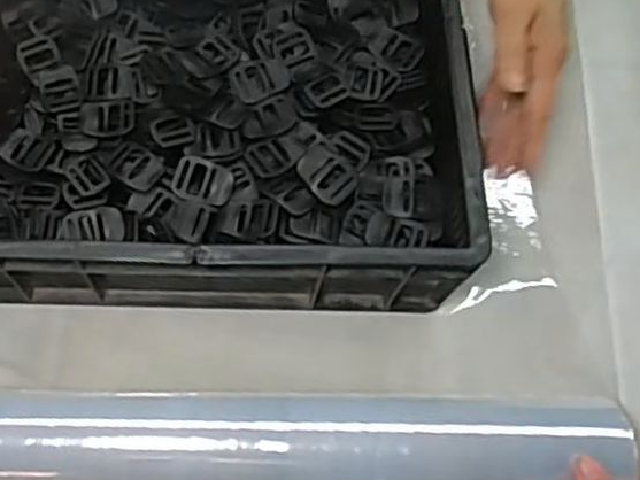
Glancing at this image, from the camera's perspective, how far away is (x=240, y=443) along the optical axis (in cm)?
47.0

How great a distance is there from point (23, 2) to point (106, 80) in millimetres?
92

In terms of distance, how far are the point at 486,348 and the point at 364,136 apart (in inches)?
6.56

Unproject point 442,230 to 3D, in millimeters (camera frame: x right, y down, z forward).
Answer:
(77, -7, 529)

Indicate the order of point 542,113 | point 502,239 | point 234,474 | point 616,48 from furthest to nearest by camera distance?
point 616,48
point 502,239
point 542,113
point 234,474

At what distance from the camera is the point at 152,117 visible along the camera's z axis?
51.9 centimetres

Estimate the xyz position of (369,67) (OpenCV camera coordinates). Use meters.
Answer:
(0.033, -0.120, 0.557)

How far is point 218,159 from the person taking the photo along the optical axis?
517 mm

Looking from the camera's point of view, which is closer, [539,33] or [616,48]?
[539,33]

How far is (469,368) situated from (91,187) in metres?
0.280

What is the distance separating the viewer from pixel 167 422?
18.62 inches

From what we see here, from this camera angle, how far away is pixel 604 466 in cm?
50.2

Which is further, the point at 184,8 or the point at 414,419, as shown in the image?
the point at 184,8

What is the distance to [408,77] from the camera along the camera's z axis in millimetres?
556

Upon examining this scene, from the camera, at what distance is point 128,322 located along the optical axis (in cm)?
55.8

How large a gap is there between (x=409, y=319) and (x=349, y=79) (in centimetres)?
17.2

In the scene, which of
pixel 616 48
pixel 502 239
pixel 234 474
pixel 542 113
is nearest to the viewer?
pixel 234 474

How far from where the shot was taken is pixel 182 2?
1.851 ft

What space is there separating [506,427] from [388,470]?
0.073 meters

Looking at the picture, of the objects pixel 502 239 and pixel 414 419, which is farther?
pixel 502 239

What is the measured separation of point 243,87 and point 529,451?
0.285m

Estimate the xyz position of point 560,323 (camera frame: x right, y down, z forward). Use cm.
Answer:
(16.1, 5.6, 58.3)

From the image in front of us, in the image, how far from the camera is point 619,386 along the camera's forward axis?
57.8 cm
